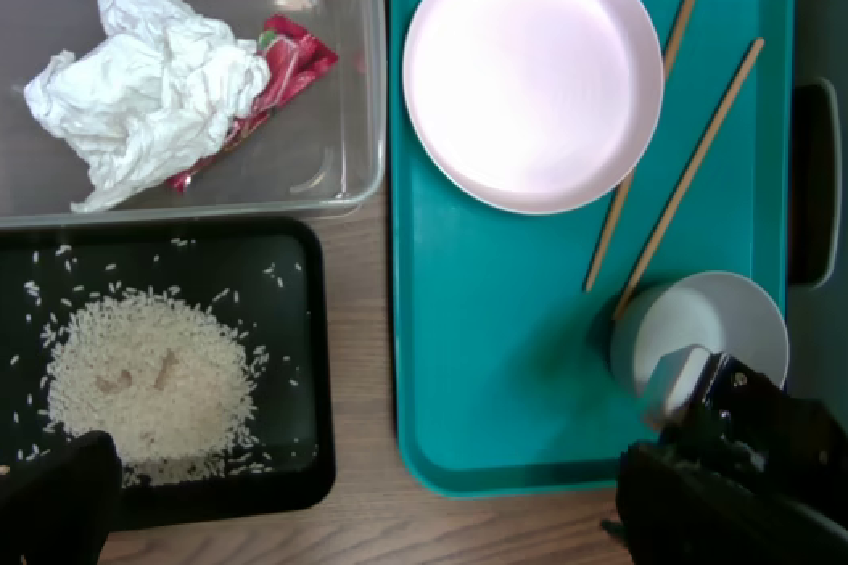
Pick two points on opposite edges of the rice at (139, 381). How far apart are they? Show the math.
Real size ≈ 13.3 cm
Opposite edges: (67, 338), (240, 441)
Size in the image = √((240 - 67)² + (441 - 338)²) = 201 px
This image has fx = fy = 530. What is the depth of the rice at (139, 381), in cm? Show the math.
Depth = focal length · real size / size in the image = 530 · 13.3 / 201 = 35.1 cm
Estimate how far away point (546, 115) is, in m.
0.37
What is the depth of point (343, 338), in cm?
37.0
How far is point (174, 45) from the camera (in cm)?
29.6
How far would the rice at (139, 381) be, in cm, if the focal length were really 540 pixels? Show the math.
Depth = focal length · real size / size in the image = 540 · 13.3 / 201 = 35.7 cm
